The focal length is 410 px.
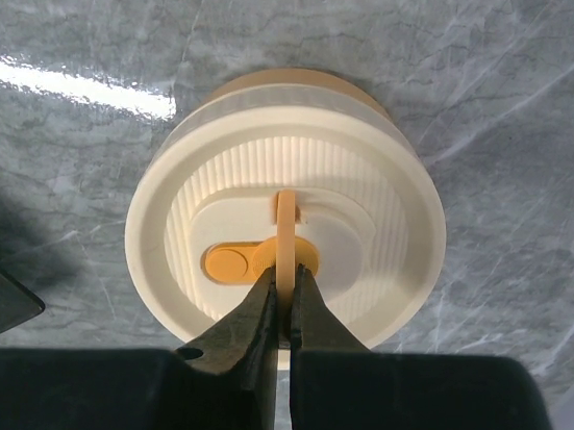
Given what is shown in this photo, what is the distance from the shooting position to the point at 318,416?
0.100ft

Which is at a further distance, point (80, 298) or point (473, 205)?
point (80, 298)

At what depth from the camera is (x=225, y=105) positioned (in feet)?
0.42

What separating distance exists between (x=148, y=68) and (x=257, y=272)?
0.346ft

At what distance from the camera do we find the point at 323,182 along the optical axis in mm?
135

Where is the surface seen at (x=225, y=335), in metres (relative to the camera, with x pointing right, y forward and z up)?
(-0.013, 0.084, -0.025)

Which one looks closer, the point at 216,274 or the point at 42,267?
the point at 216,274

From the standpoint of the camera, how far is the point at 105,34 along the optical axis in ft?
0.58

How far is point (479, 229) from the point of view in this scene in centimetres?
21.8

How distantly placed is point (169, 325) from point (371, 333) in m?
0.08

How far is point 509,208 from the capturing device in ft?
0.69

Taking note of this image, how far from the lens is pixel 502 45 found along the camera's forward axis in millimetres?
170

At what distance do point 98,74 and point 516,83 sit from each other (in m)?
0.18

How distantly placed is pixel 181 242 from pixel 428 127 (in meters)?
0.12

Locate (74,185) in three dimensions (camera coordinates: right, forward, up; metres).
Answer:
(-0.110, 0.215, 0.015)

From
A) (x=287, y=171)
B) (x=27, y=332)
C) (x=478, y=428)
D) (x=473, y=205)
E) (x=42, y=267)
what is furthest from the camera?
(x=27, y=332)

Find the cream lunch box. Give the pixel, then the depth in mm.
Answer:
[170, 218], 147 mm

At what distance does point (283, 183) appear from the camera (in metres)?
0.14
